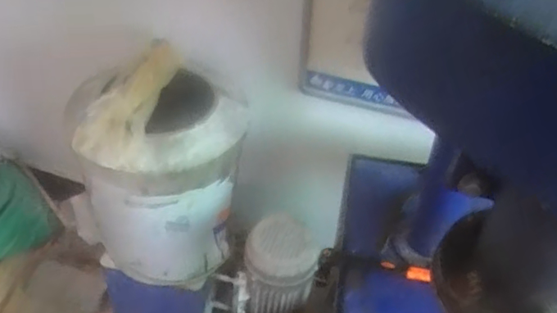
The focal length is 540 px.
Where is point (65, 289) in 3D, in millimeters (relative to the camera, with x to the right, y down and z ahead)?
(-718, 448, 1803)

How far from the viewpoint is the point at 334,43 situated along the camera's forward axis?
1.156 m

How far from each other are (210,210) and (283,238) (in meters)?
0.286

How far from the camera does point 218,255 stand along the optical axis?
1285 mm

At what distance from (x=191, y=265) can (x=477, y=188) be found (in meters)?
0.952

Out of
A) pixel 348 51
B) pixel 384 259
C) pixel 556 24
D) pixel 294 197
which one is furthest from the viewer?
pixel 294 197

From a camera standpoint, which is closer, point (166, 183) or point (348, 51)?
point (166, 183)

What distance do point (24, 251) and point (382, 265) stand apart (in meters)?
1.363

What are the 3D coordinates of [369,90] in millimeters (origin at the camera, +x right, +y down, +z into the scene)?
(198, -144, 1171)

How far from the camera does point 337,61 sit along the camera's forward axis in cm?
116.8

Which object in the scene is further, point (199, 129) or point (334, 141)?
point (334, 141)

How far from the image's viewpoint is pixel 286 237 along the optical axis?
1333 mm

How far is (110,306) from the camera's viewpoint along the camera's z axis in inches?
59.77

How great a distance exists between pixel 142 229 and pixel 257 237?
333mm

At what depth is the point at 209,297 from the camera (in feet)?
4.822

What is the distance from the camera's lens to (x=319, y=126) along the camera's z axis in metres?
1.368

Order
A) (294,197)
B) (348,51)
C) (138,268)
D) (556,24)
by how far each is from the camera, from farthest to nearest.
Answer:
(294,197) → (138,268) → (348,51) → (556,24)

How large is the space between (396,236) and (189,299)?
77.8cm

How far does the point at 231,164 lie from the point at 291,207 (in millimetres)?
469

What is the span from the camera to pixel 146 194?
101.6cm

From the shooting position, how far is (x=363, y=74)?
3.801 ft

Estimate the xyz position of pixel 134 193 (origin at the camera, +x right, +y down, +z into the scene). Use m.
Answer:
(-0.272, 0.070, 1.012)

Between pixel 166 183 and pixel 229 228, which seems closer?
pixel 166 183
